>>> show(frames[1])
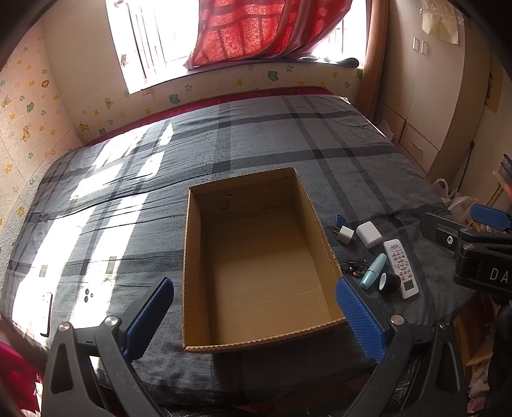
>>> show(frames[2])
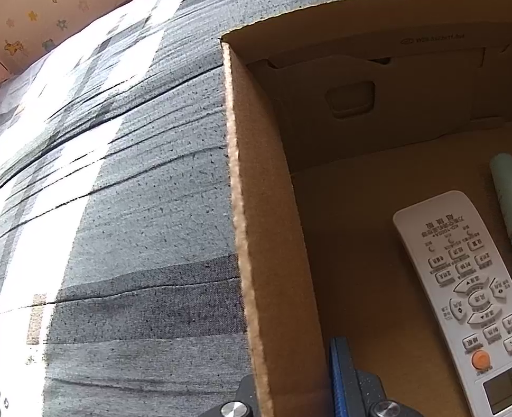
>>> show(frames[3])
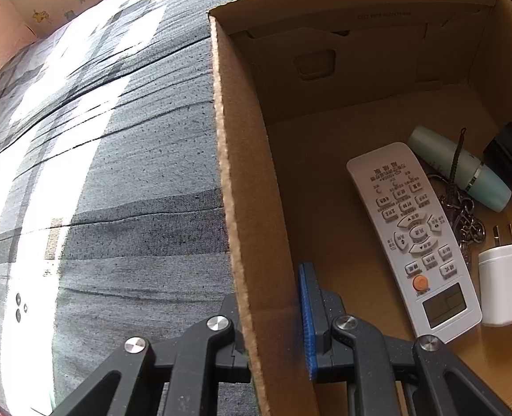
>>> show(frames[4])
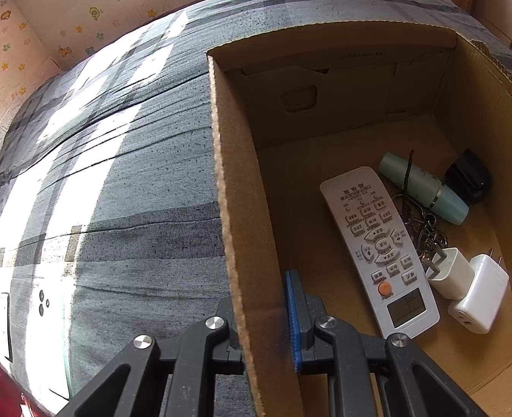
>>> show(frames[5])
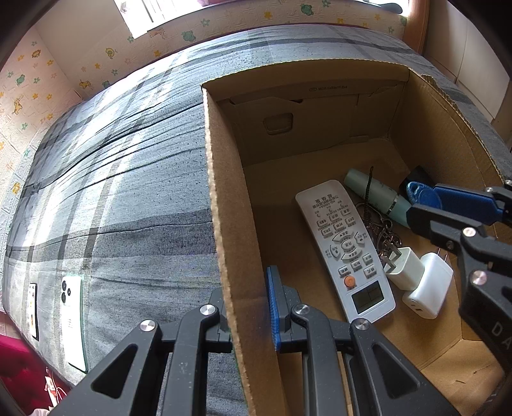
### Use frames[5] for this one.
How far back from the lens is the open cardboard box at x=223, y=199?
92 mm.

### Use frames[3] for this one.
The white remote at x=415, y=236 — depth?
Looks like 139 mm.

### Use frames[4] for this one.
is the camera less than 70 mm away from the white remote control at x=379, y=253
no

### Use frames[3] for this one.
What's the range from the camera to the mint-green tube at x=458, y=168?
Depth: 143 mm.

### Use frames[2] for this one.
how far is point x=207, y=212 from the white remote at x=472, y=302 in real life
Just about 187 mm.

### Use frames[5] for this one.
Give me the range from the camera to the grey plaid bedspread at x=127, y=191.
The camera is 269 mm from the grey plaid bedspread at x=127, y=191.

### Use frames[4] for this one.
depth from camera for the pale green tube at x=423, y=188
About 150 mm from the camera.

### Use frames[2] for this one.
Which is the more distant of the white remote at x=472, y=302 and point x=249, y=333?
The white remote at x=472, y=302 sits farther back.

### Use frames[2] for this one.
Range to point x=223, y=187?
The depth is 249 mm.

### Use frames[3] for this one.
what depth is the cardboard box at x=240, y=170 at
The cardboard box at x=240, y=170 sits about 92 mm away.

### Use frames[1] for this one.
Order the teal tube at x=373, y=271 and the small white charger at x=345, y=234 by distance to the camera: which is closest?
It's the teal tube.

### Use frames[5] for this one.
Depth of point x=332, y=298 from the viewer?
Maybe 153 mm.

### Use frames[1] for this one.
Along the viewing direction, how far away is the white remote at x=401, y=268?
Depth: 312 mm.

